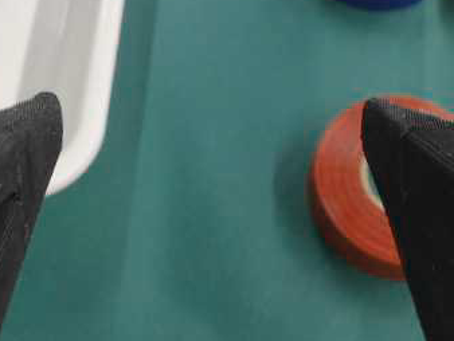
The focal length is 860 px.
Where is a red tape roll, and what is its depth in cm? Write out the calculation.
Location: (349, 218)
Opposite edges: (330, 124), (363, 270)
Span in pixels = √((363 − 330)² + (270 − 124)²) = 150 px
True span ≈ 5.9 cm
Distance from the camera = focal length × true span ÷ span in pixels = 860 × 5.9 ÷ 150 = 33.8 cm
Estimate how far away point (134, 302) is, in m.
0.320
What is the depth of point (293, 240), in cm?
34.0
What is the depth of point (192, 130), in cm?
36.0
